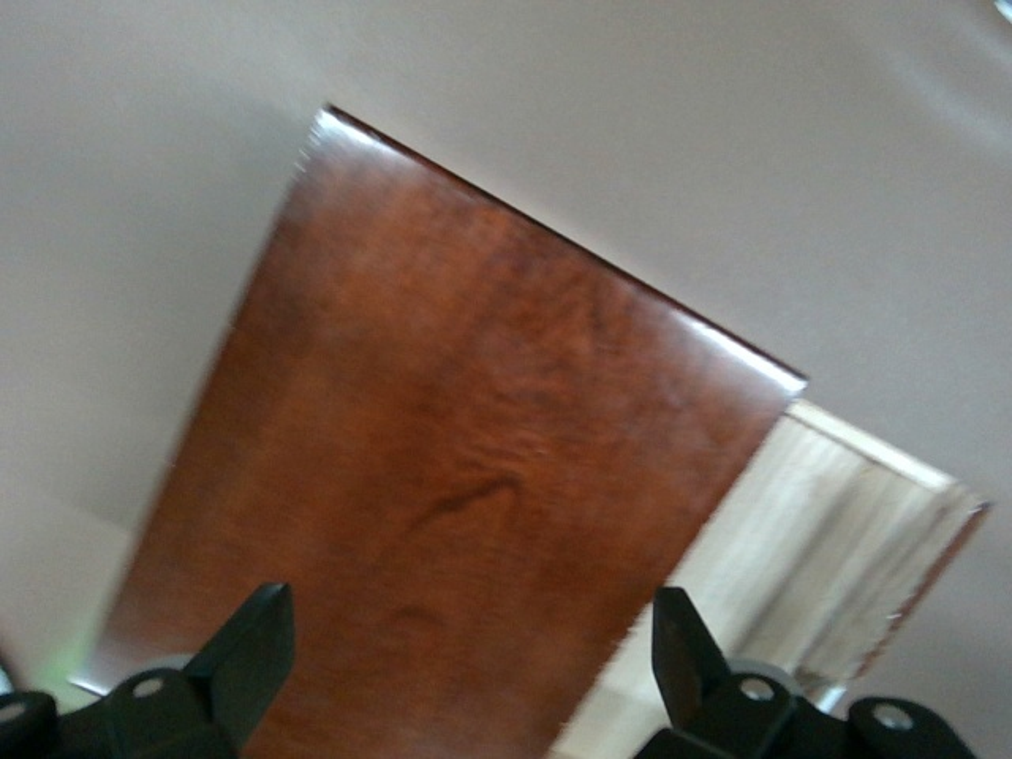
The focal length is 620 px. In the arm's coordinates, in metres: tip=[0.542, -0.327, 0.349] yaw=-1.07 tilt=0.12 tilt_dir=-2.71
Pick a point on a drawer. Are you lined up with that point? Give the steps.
Drawer: pixel (838, 538)
Spot straight below the gripper: (492, 451)
Gap right in the picture ≈ 0.223 m
Gap up in the picture ≈ -0.092 m
Picture right, in the arm's axes = (cos(yaw), sin(yaw)) = (cos(-1.07), sin(-1.07)) = (0.480, -0.877)
Picture up, in the arm's axes = (-sin(yaw), cos(yaw)) = (0.877, 0.480)
Move = gap right × picture right + gap up × picture up = 0.223 × (0.480, -0.877) + (-0.092) × (0.877, 0.480) = (0.026, -0.240) m
Target = tip + move = (0.542, -0.327) + (0.026, -0.240) = (0.568, -0.567) m
Distance to move = √(0.026² + (-0.240)²) = 0.241 m
Lined up (within 0.02 m)? 0.241 ≥ 0.02, so no
